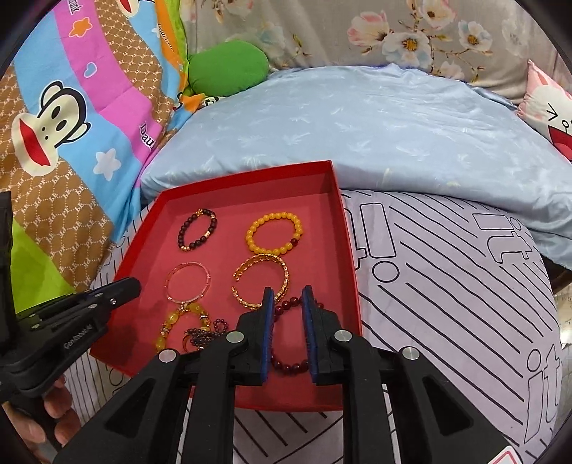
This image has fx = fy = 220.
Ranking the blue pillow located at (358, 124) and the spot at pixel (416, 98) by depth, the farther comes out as the spot at pixel (416, 98).
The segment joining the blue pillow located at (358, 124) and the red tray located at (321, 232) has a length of 228 mm.
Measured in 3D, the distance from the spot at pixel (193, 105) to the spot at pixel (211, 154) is 439 mm.
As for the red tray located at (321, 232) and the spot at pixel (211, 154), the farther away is the spot at pixel (211, 154).
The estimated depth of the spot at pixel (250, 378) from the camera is 61 mm.
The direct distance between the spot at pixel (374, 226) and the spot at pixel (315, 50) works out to 910 mm.
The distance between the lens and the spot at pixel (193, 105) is 594 mm.
